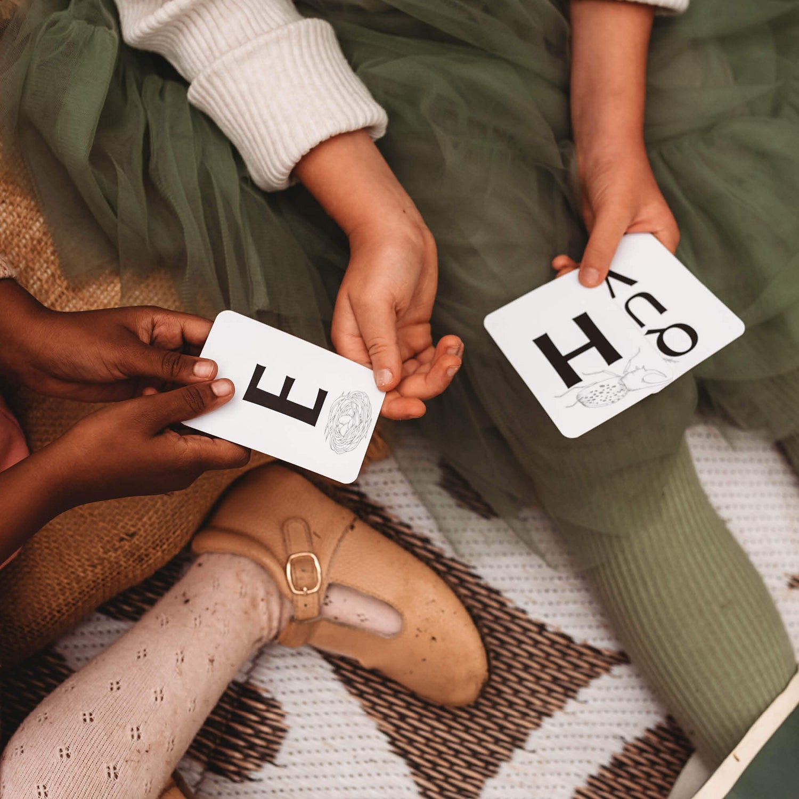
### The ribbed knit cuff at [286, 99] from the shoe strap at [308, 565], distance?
25.6cm.

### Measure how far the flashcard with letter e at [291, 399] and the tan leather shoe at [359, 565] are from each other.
15.6cm.

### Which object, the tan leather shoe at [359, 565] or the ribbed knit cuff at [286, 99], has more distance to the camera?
The tan leather shoe.

